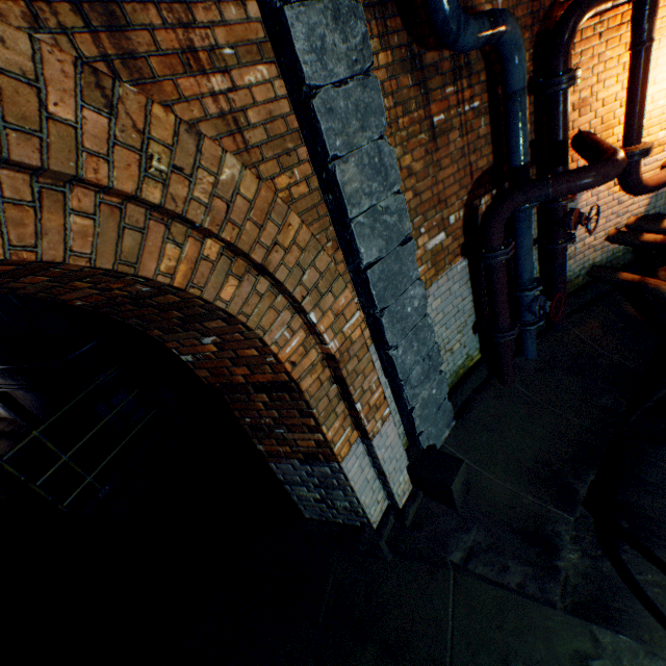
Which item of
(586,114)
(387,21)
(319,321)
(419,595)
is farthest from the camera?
(586,114)

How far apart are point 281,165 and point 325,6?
89cm

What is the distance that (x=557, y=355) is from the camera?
15.0ft

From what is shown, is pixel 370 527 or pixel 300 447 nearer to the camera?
pixel 300 447

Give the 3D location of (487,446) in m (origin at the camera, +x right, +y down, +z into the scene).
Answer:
(1.79, 1.32, 3.85)

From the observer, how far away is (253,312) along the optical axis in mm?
2010

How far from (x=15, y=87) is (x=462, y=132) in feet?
11.0

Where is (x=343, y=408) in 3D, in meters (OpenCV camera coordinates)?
(0.09, 0.65, 2.85)

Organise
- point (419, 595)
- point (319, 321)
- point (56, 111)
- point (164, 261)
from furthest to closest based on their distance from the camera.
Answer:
point (419, 595)
point (319, 321)
point (164, 261)
point (56, 111)

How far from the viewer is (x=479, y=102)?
3.22 meters

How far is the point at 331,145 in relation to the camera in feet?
6.86

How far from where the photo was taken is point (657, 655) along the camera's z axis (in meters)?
2.40

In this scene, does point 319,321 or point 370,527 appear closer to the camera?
point 319,321

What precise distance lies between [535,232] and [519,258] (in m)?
0.75

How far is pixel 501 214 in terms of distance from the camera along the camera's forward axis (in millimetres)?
3156

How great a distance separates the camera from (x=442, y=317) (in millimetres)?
3758

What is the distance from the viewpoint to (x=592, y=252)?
478 cm

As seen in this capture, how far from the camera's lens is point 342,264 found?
2580 millimetres

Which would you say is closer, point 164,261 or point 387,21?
point 164,261

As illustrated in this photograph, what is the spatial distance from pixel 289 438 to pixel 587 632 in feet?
9.12

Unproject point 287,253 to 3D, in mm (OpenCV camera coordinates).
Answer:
(-270, -475, 1987)

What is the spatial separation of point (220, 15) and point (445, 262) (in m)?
2.72

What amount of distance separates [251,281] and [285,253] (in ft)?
0.86
